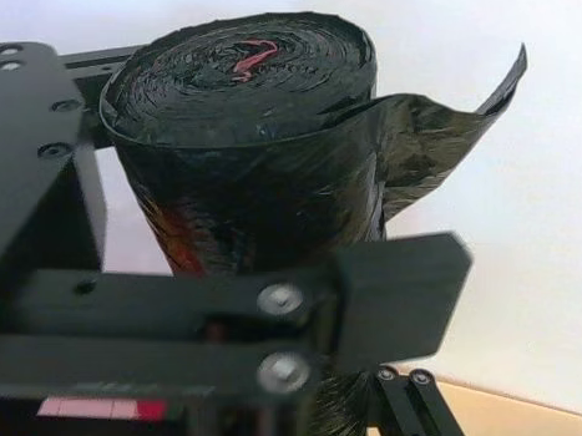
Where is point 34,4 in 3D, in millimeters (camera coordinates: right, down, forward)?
(-118, -99, 224)

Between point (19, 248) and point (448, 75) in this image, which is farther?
point (448, 75)

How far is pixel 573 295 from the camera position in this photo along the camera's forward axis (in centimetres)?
24.1

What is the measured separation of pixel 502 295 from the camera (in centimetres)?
25.3

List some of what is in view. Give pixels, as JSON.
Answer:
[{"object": "bag", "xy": [252, 146]}]

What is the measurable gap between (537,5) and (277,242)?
145 mm

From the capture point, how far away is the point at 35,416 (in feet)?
0.229

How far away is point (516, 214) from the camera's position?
8.80 inches

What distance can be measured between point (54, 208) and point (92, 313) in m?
0.019

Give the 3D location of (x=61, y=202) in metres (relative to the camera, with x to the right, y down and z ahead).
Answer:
(-0.035, -0.002, 0.075)

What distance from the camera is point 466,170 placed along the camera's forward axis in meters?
0.217

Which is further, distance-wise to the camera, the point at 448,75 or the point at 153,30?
the point at 153,30

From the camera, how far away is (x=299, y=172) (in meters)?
0.083

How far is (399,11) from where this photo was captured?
18.8cm

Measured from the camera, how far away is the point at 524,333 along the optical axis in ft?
0.866

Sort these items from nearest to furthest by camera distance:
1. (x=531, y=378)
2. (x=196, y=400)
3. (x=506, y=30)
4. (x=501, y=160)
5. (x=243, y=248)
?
(x=196, y=400) < (x=243, y=248) < (x=506, y=30) < (x=501, y=160) < (x=531, y=378)

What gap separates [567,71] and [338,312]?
0.538 feet
